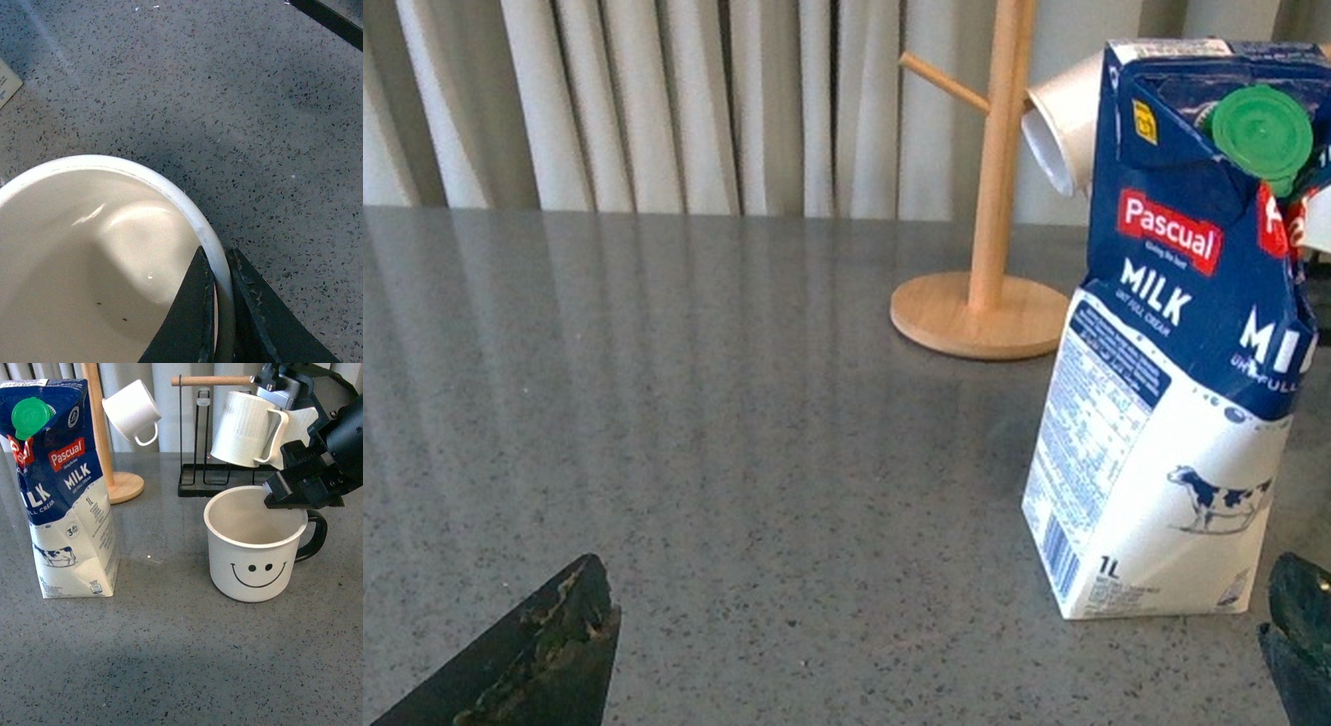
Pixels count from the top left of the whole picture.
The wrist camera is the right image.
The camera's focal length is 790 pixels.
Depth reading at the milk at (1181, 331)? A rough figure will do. 10 in
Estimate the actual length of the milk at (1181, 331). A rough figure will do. 8 in
